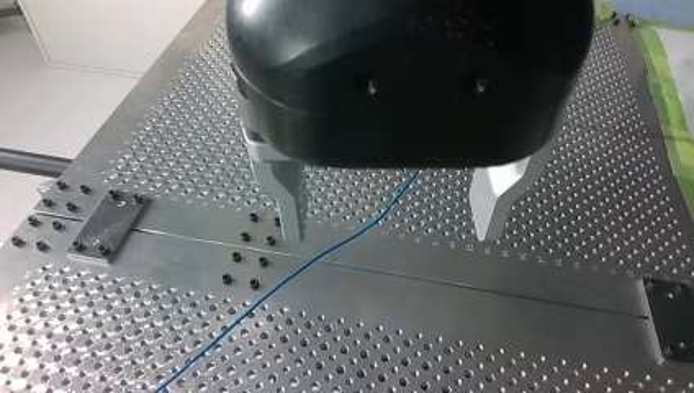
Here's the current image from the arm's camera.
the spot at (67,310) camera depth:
50 centimeters
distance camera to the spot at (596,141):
72 centimeters
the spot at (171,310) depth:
50 centimeters
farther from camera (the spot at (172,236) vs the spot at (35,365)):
the spot at (172,236)
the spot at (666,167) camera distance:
68 centimeters
